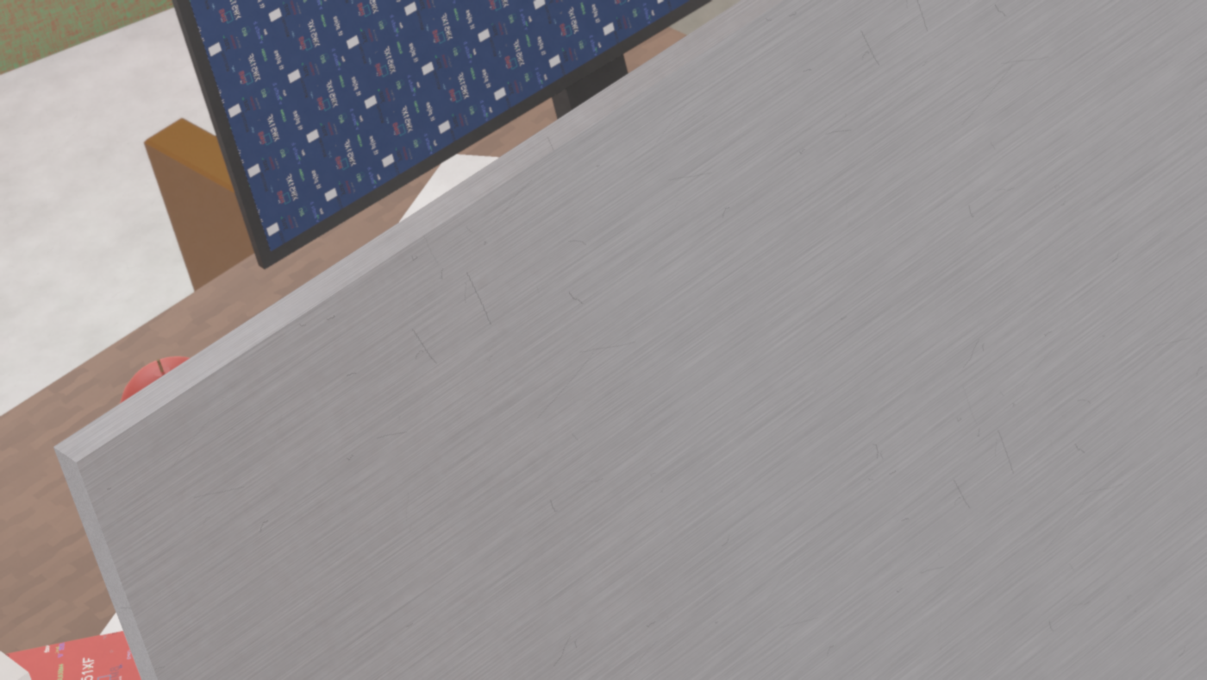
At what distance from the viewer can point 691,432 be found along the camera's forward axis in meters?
2.077

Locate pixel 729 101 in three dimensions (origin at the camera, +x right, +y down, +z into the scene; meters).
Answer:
(0.065, -0.123, 2.009)

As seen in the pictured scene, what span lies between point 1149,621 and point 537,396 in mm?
570

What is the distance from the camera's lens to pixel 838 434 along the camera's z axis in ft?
7.065

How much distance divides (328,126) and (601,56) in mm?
239

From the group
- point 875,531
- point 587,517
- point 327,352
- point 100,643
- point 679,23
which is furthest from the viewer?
point 679,23

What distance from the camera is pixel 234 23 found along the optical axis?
104.80 inches

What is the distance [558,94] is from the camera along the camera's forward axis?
113.91 inches

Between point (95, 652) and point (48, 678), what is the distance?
1.41 inches

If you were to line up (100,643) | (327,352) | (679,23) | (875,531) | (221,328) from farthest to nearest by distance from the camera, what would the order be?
1. (679,23)
2. (221,328)
3. (100,643)
4. (875,531)
5. (327,352)

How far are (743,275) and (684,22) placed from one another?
289.4cm

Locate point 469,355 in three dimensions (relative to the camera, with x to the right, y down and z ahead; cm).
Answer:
(-6.7, 0.8, 195.2)

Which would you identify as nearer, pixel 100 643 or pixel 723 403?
pixel 723 403

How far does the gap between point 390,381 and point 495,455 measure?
0.296 ft

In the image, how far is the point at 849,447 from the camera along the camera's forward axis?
2.163m

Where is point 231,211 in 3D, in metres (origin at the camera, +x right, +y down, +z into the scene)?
(-0.409, -0.141, 4.277)

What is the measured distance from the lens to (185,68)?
16.748ft

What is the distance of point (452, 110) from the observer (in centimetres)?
280.6

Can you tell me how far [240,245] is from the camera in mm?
4310

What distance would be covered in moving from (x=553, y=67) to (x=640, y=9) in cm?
8.4

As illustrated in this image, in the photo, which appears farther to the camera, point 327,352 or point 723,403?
point 723,403

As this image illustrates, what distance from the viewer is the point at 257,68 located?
268.7 cm
